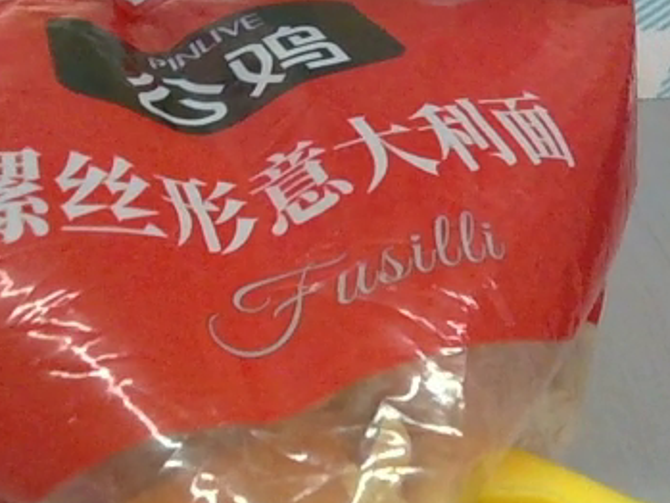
Q1. From the camera, how far is point (x=56, y=500)?
A. 6 centimetres B. 3 centimetres
A1. A

Q2. Estimate how far from the lens point (x=227, y=454) is.
A. 6 centimetres B. 9 centimetres C. 14 centimetres
A2. A

Q3. please estimate depth for point (x=553, y=346)
A. 7 centimetres B. 5 centimetres C. 18 centimetres D. 11 centimetres
A3. A

Q4. Please verify whether the lens is less than 3 centimetres from point (x=275, y=283).
A. No B. Yes
A4. A

Q5. How far does the camera sit from point (x=267, y=379)?
A. 3 centimetres B. 12 centimetres C. 6 centimetres D. 2 centimetres
A5. C

Q6. How far do you reckon point (x=227, y=454) is from point (x=553, y=346)?
A. 2 centimetres B. 5 centimetres C. 9 centimetres D. 3 centimetres
A6. D

Q7. Depth reading at point (x=429, y=407)?
A. 13 centimetres B. 6 centimetres
A7. B

Q8. What is the depth value of point (x=298, y=125)?
A. 8 centimetres B. 12 centimetres
A8. A

